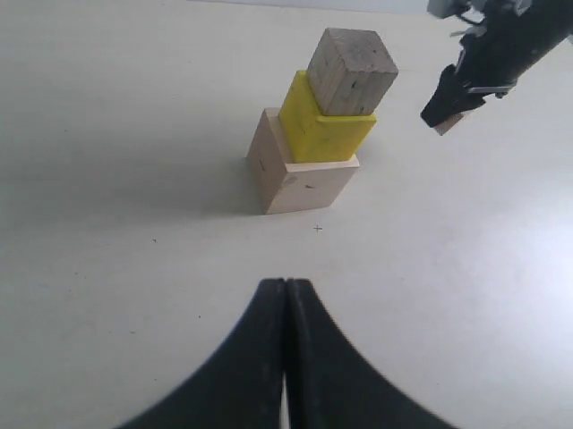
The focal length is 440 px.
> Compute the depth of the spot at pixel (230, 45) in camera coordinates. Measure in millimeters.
Approximately 597 mm.
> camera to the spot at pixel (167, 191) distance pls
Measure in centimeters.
The depth is 44.4 cm.
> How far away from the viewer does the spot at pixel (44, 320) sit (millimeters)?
I'd estimate 349 mm.
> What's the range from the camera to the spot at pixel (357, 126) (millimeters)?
Estimated at 385 mm.
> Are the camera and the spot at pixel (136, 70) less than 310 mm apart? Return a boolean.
False
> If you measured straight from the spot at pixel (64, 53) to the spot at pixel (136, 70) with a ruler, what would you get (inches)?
~3.1 in
